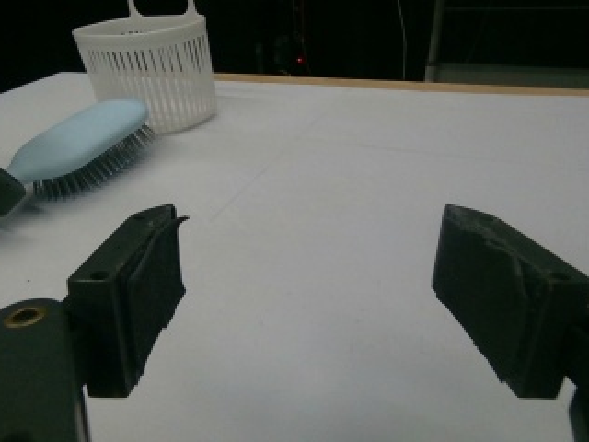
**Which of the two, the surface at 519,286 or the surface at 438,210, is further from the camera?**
the surface at 438,210

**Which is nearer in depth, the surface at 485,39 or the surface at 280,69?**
the surface at 485,39

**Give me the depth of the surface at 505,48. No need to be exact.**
150 centimetres

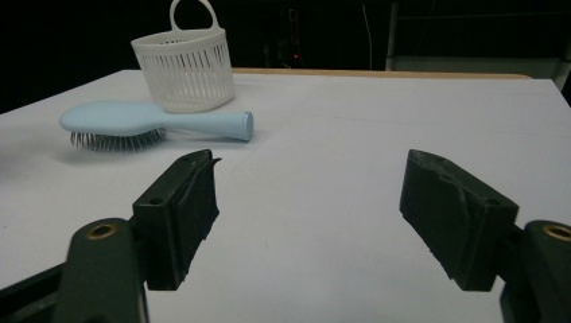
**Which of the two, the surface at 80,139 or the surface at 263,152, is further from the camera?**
the surface at 80,139

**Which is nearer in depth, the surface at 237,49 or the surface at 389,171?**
the surface at 389,171

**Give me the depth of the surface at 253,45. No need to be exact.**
190 centimetres

